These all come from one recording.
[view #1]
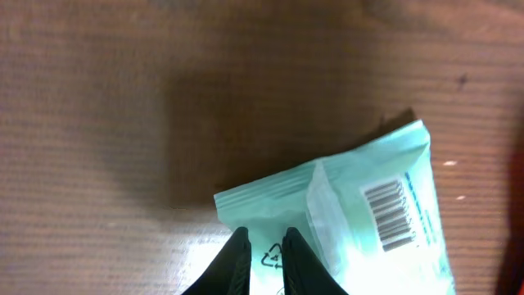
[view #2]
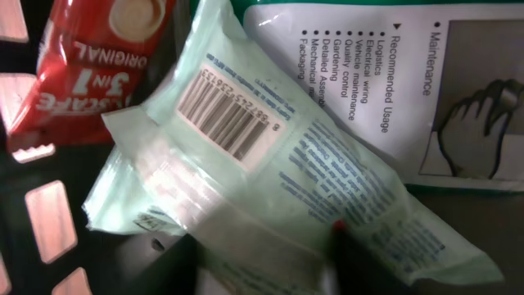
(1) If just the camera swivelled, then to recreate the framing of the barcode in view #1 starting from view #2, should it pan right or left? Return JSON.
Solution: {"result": "left"}
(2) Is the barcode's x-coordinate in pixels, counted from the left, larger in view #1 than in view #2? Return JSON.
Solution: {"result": "yes"}
